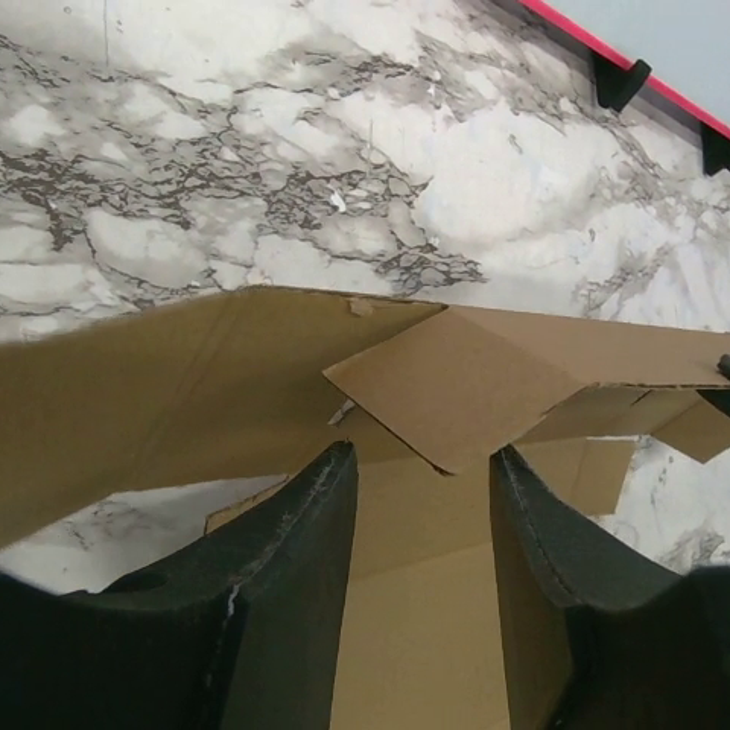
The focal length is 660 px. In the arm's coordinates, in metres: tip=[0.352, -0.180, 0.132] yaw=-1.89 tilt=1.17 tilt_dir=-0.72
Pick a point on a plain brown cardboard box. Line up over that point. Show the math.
Plain brown cardboard box: at (198, 391)
Where the gripper would land: (421, 455)
Gap right in the picture ≈ -0.039 m
Gap up in the picture ≈ 0.015 m
Picture right, in the arm's axes = (cos(yaw), sin(yaw)) = (cos(-1.89), sin(-1.89)) = (-0.314, -0.949)
Picture up, in the arm's axes = (-sin(yaw), cos(yaw)) = (0.949, -0.314)
Move = gap right × picture right + gap up × picture up = -0.039 × (-0.314, -0.949) + 0.015 × (0.949, -0.314) = (0.026, 0.032) m
Target = tip + move = (0.352, -0.180) + (0.026, 0.032) = (0.378, -0.148) m
Length of the move = √(0.026² + 0.032²) = 0.041 m
Lined up to begin with (within 0.02 m)? 0.041 ≥ 0.02, so no
